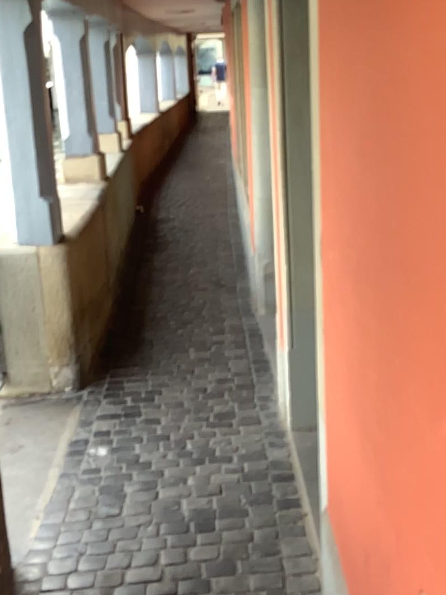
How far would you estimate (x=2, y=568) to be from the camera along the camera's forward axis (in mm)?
2857

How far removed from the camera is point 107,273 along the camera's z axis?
5.00 m

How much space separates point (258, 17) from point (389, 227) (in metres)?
2.36

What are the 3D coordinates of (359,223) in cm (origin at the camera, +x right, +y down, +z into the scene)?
(25, -14, 161)

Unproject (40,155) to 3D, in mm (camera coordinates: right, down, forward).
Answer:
(-866, -670, 4229)

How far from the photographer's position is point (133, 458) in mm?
3681

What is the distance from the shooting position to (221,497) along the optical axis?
330cm

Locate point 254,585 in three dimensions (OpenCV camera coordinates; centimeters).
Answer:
(10, 89, 272)

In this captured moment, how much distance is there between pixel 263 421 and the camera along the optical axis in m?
3.99

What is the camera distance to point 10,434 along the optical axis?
4.03 m

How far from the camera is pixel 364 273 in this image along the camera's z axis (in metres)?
1.58

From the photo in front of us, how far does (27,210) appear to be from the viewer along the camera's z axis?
4.23m

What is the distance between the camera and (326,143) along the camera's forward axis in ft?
6.49
